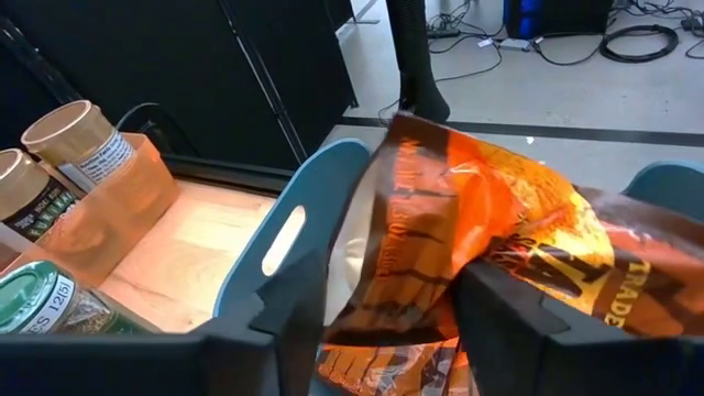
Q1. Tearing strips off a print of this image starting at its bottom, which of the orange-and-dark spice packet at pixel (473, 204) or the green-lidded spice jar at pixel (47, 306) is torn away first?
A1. The green-lidded spice jar.

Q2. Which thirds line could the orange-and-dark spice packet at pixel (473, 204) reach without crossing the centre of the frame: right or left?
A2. Right.

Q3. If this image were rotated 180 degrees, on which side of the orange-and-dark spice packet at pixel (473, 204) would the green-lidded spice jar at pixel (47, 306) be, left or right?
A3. Right.

